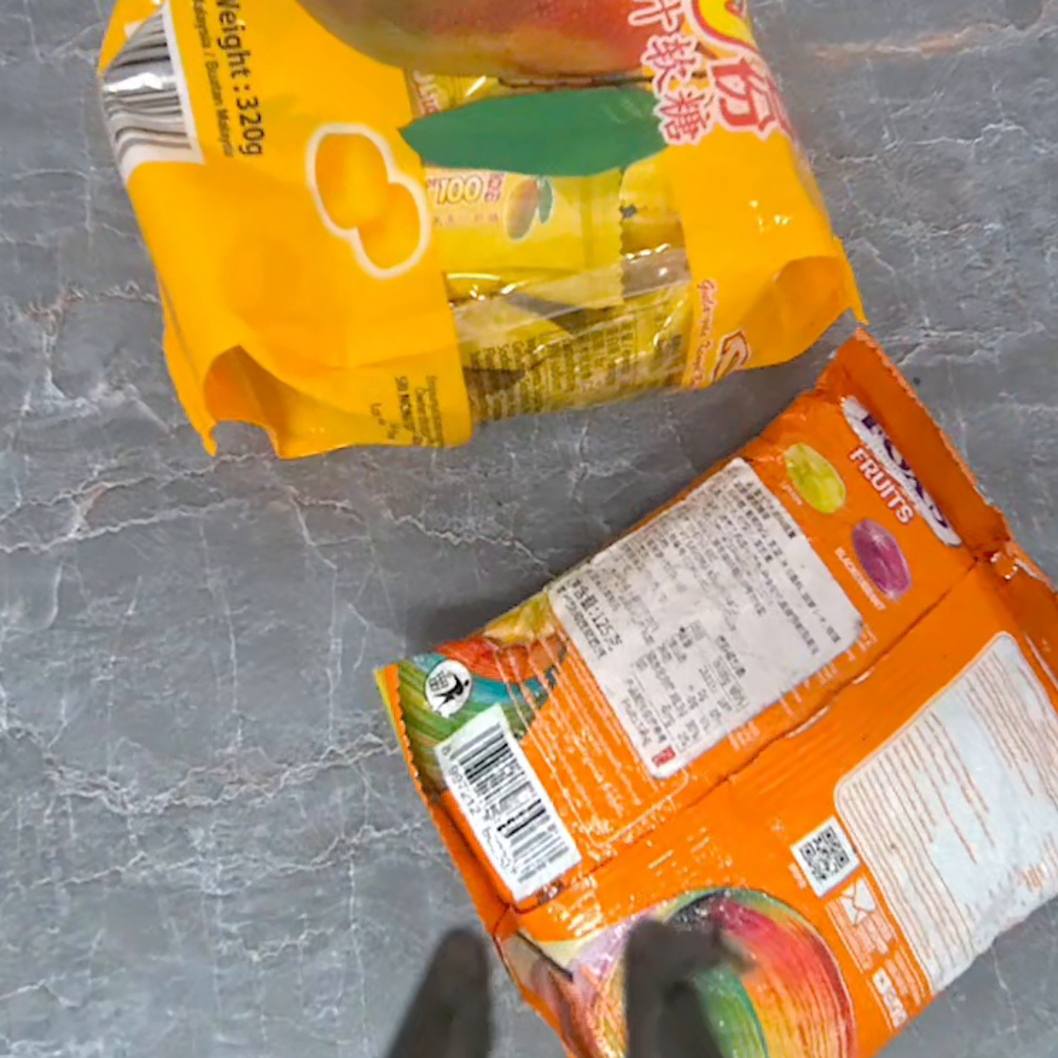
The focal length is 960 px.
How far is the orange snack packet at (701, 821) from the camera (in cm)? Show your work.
Physical span ≈ 14.7 cm
Endpoints: (505, 961), (1045, 579)
Apparent span = √((1045 − 505)² + (961 − 579)²) = 661 px
Distance from the camera = focal length × physical span / apparent span = 960 × 14.7 / 661 = 21.3 cm
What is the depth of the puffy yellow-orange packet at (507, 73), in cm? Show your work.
Physical span ≈ 13.1 cm
Endpoints: (122, 172), (746, 12)
Apparent span = √((746 − 122)² + (172 − 12)²) = 644 px
Distance from the camera = focal length × physical span / apparent span = 960 × 13.1 / 644 = 19.5 cm
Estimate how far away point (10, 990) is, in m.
0.211
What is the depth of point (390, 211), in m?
0.204
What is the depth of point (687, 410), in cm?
25.9
